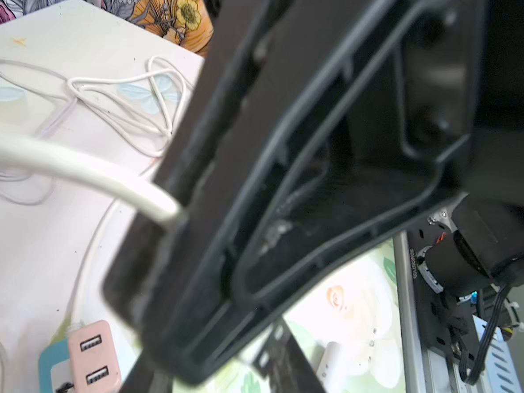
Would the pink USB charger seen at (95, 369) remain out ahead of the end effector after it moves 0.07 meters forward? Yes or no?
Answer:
no
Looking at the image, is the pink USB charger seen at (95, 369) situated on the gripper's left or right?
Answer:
left
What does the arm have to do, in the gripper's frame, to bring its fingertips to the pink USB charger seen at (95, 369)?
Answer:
left: 0.079 meters, down: 0.102 meters, forward: 0.049 meters
